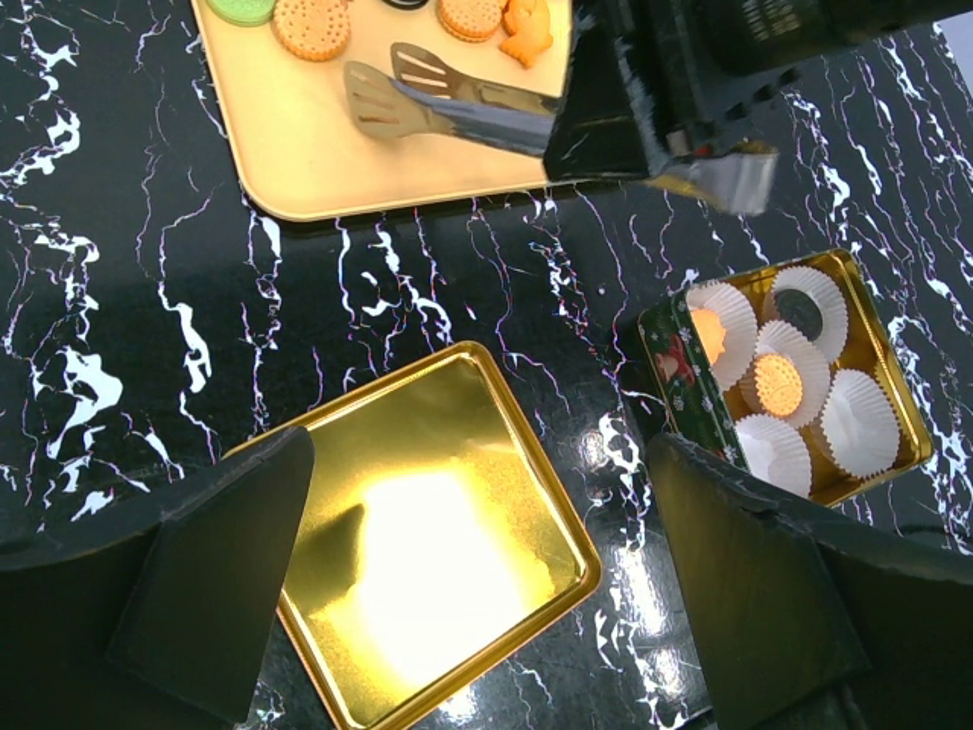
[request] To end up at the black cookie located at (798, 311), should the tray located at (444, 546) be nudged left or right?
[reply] Right.
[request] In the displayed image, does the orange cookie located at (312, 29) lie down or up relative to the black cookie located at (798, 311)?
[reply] Up.
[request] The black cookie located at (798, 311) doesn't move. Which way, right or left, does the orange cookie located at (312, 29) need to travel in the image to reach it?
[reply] Right.
